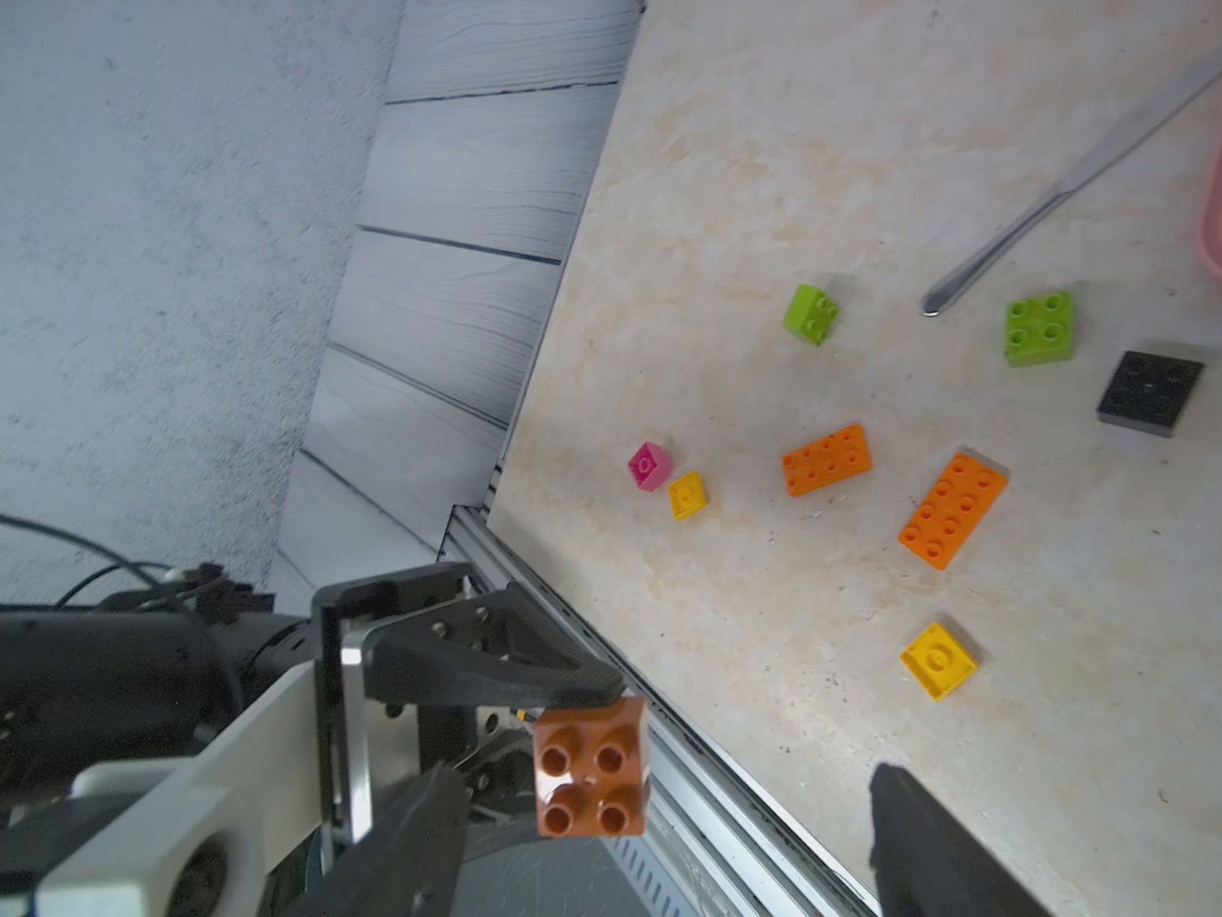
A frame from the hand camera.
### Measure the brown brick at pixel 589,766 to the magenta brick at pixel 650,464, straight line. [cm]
35.1cm

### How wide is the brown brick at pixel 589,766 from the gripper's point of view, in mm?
32mm

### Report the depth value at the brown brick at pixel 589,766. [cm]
14.7cm

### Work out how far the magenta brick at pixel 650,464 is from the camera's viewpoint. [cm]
48.6cm

